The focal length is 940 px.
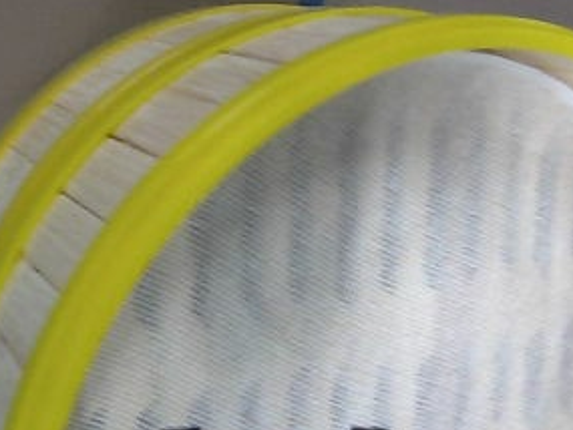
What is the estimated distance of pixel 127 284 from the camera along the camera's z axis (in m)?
0.201

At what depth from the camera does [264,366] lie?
28.6cm

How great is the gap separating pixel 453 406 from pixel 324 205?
9.0 cm

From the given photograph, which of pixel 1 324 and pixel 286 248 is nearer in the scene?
pixel 1 324

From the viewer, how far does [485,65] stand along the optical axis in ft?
0.921

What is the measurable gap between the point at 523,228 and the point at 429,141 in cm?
5.0

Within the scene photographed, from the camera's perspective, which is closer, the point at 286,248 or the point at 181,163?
the point at 181,163

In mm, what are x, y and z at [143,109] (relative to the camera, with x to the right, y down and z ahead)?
(-36, -27, 237)

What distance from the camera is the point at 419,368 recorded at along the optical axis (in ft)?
1.024

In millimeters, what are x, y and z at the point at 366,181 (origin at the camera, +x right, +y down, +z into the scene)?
(24, -10, 285)

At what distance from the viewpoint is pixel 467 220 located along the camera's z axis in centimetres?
30.5

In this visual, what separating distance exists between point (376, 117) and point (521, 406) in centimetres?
12.3

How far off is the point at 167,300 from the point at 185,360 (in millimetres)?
20

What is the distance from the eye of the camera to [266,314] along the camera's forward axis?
282mm

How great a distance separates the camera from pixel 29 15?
0.931 ft

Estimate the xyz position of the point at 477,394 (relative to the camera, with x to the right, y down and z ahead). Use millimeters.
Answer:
(64, 60, 327)

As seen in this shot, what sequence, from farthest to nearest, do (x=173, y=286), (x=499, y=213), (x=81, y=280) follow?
1. (x=499, y=213)
2. (x=173, y=286)
3. (x=81, y=280)

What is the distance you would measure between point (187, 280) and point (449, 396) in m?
0.106

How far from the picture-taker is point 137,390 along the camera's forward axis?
0.874 ft

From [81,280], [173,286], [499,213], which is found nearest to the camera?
[81,280]

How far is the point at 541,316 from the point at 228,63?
153 mm

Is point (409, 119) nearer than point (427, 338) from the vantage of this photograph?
Yes

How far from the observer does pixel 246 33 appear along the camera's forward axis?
9.87 inches
